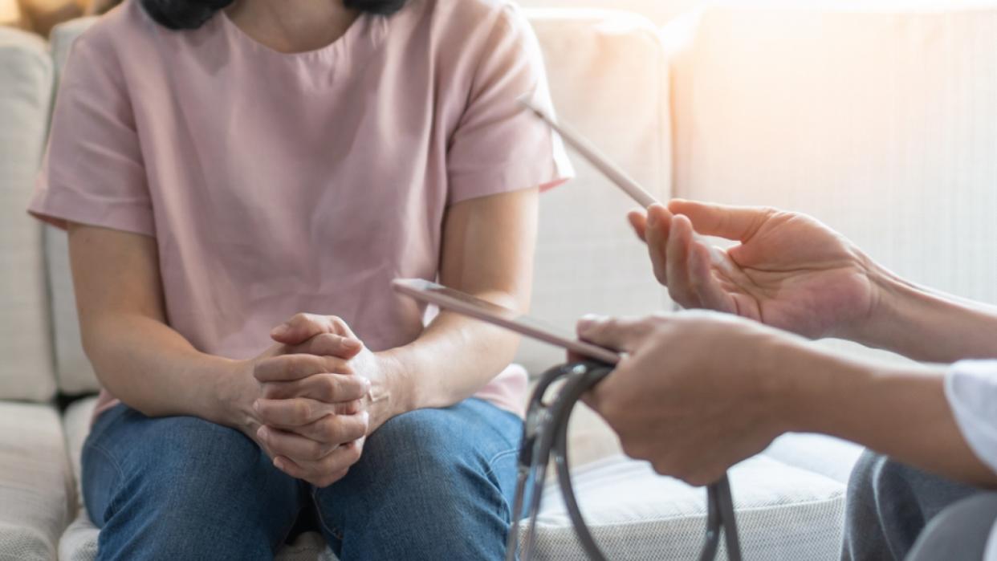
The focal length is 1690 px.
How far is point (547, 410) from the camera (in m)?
0.96
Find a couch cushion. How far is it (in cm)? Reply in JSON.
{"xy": [60, 269], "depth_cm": 162.0}
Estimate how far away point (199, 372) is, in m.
1.24
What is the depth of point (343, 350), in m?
1.17
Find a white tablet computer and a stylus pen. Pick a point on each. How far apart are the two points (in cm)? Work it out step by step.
White tablet computer: at (498, 317), depth ≈ 98.2 cm
Stylus pen: at (617, 174), depth ≈ 114.6 cm
Difference across the image ≈ 12.3 cm
Depth difference = 114.6 - 98.2 = 16.4 cm
Straight-line distance = √(difference across the image² + depth difference²) = √(12.3² + 16.4²) = 20.5 cm
